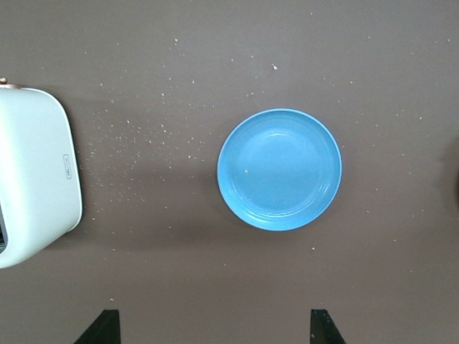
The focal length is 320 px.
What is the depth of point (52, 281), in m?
0.583
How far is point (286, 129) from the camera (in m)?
0.511
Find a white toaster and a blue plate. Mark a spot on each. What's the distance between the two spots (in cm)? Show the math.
White toaster: pixel (23, 192), depth ~ 38.6 cm
Blue plate: pixel (279, 165), depth ~ 52.8 cm
Offset across the image ~ 33.0 cm
Depth offset = 52.8 - 38.6 = 14.2 cm
Total distance = sqrt(offset across the image**2 + depth offset**2) = sqrt(33.0**2 + 14.2**2) = 35.9 cm
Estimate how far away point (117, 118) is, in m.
0.512
